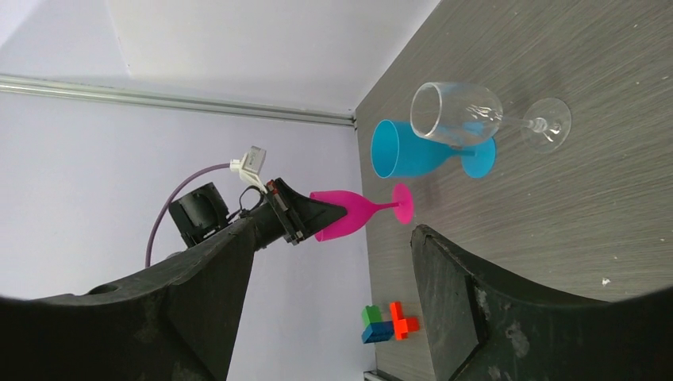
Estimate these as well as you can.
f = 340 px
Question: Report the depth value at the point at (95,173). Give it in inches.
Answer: 32 inches

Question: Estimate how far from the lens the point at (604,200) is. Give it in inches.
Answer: 14 inches

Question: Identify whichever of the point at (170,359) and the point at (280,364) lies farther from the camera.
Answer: The point at (280,364)

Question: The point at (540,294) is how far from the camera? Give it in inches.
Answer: 3 inches

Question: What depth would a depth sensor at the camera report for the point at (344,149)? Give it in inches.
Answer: 42 inches

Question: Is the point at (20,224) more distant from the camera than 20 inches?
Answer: Yes

